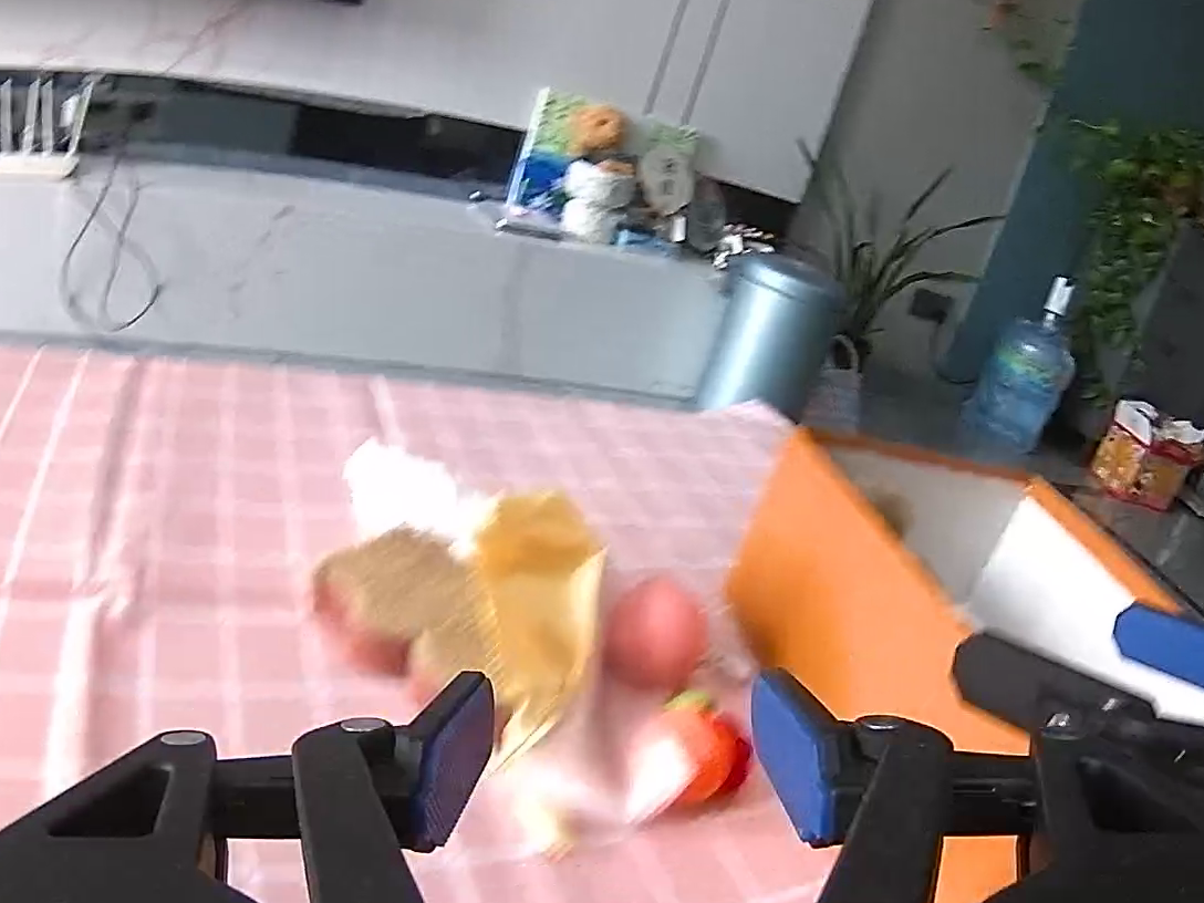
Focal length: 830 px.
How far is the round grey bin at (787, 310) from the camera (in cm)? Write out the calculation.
Physical size ≈ 22.8 cm
Edge pixels: (721, 327), (826, 354)
Size in the image = √((826 − 721)² + (354 − 327)²) = 108 px
Depth = focal length × physical size / size in the image = 830 × 22.8 / 108 = 175.2 cm
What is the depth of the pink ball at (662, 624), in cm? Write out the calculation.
Physical size ≈ 5.2 cm
Edge pixels: (628, 684), (683, 588)
Size in the image = √((683 − 628)² + (684 − 588)²) = 111 px
Depth = focal length × physical size / size in the image = 830 × 5.2 / 111 = 38.9 cm
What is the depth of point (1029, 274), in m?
2.40
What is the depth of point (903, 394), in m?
2.48
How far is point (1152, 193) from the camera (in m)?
2.18
